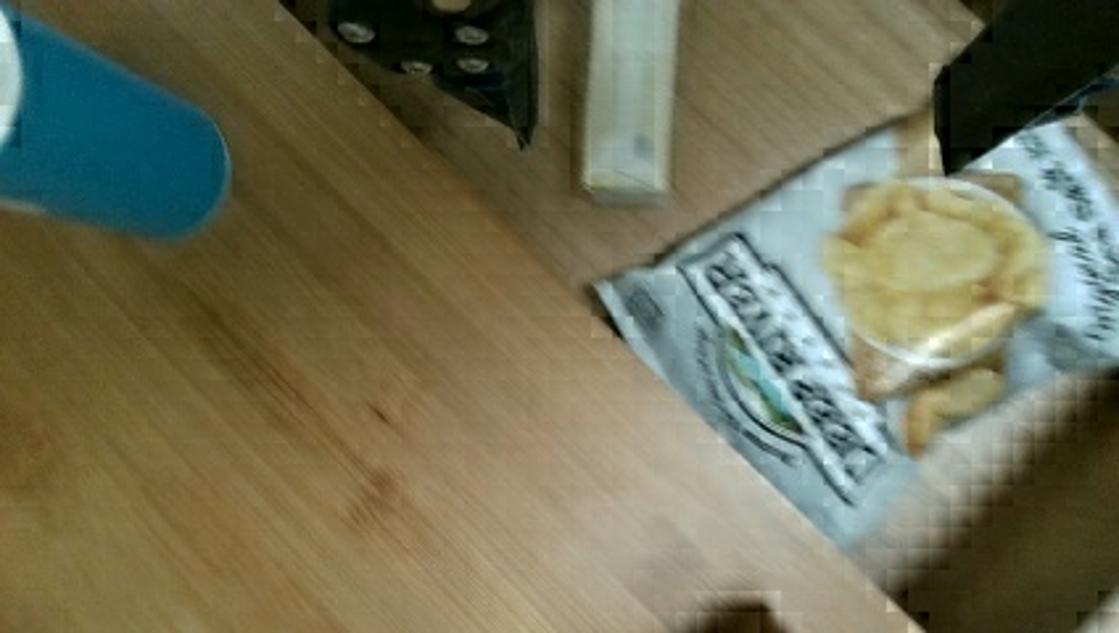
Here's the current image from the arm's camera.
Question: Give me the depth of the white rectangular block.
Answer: 0.299 m

